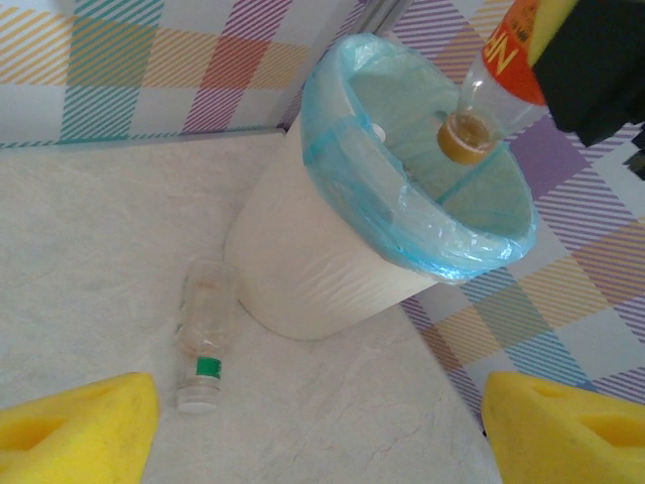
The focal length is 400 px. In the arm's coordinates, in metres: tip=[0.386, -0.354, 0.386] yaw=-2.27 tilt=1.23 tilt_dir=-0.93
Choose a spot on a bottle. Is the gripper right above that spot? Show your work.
Bottle: at (501, 69)
Going straight down, the gripper lands: below the image
Gap right in the image ≈ 0.094 m
Gap up in the image ≈ 0.182 m
Image right, in the arm's axes = (cos(yaw), sin(yaw)) = (cos(-2.27), sin(-2.27)) = (-0.644, -0.765)
Image up, in the arm's axes = (-sin(yaw), cos(yaw)) = (0.765, -0.644)
Move = gap right × image right + gap up × image up = 0.094 × (-0.644, -0.765) + 0.182 × (0.765, -0.644) = (0.079, -0.189) m
New position = tip + move = (0.386, -0.354) + (0.079, -0.189) = (0.465, -0.543) m
Length of the move = √(0.079² + (-0.189)²) = 0.205 m
Lined up (within 0.02 m)? 0.205 ≥ 0.02, so no
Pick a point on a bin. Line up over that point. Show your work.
Bin: at (302, 277)
Going straight down, the gripper lands: below the image
Gap right in the image ≈ 0.122 m
Gap up in the image ≈ 0.210 m
Image right, in the arm's axes = (cos(yaw), sin(yaw)) = (cos(-2.27), sin(-2.27)) = (-0.644, -0.765)
Image up, in the arm's axes = (-sin(yaw), cos(yaw)) = (0.765, -0.644)
Move = gap right × image right + gap up × image up = 0.122 × (-0.644, -0.765) + 0.210 × (0.765, -0.644) = (0.082, -0.229) m
New position = tip + move = (0.386, -0.354) + (0.082, -0.229) = (0.468, -0.583) m
Length of the move = √(0.082² + (-0.229)²) = 0.243 m
Lined up before moving (within 0.02 m)? 0.243 ≥ 0.02, so no
